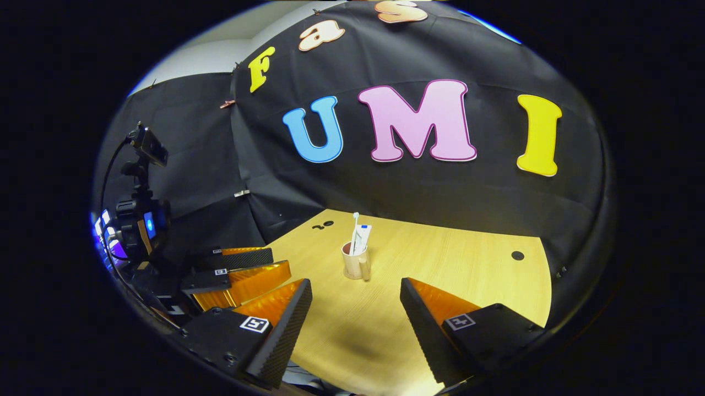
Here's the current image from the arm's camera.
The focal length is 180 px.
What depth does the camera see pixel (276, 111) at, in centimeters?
Close to 73.2 centimeters.
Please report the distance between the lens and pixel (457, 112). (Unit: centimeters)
Pixel (457, 112) sits about 41.4 centimeters away.
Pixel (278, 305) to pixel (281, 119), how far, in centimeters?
roughly 91.7 centimeters
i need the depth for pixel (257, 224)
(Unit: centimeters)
About 112.1 centimeters.
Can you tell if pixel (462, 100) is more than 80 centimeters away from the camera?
No.
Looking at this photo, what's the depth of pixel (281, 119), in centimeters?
74.9 centimeters.
